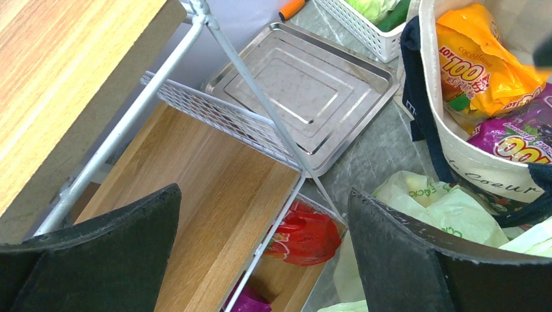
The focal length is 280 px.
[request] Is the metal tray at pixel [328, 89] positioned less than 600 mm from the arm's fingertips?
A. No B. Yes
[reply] B.
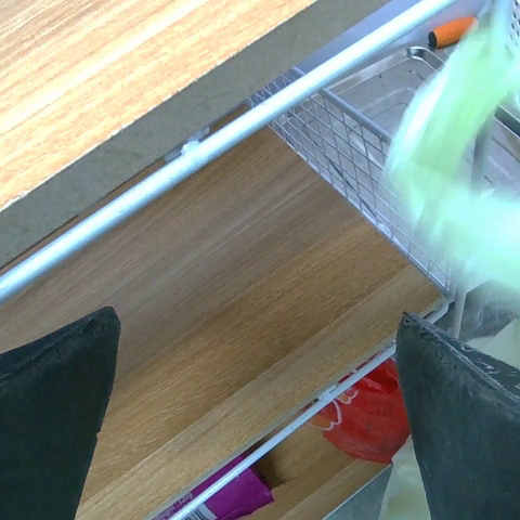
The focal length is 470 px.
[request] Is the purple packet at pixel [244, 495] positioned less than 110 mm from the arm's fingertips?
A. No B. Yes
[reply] A.
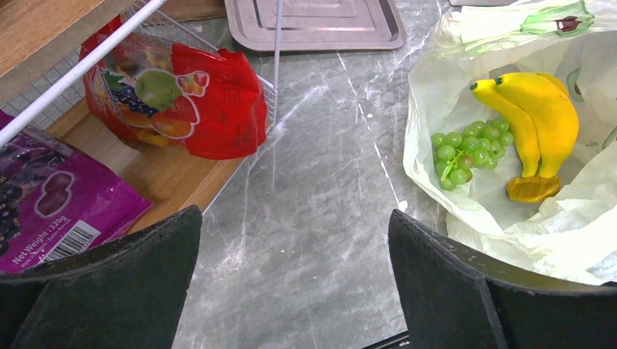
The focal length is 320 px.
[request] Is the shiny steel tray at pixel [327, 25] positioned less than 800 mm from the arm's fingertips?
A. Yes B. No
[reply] A.
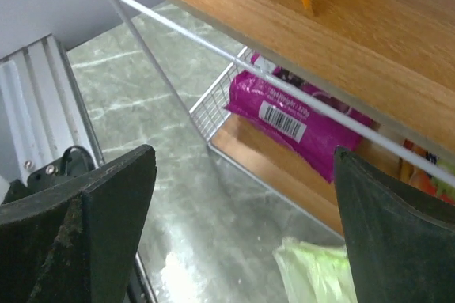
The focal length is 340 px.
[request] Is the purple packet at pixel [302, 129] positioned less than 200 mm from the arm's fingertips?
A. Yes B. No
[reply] A.
